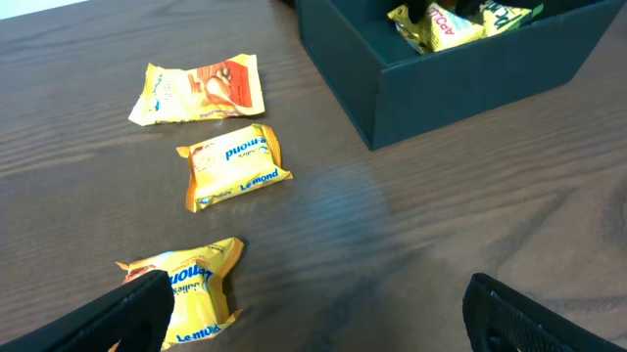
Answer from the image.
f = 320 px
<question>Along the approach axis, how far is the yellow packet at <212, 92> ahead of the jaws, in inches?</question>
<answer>It's 8.4 inches.</answer>
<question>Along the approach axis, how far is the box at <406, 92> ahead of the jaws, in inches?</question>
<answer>It's 6.0 inches.</answer>
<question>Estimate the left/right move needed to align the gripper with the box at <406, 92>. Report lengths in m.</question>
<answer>0.063 meters right, approximately.</answer>
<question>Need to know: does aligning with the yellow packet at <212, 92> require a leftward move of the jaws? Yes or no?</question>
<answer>yes</answer>
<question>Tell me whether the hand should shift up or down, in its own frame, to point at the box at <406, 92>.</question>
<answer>Move up.</answer>
